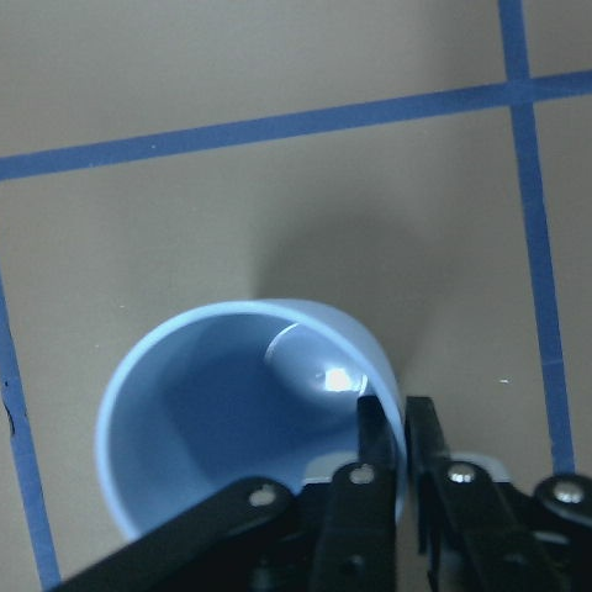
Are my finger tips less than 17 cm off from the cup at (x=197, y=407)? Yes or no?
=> Yes
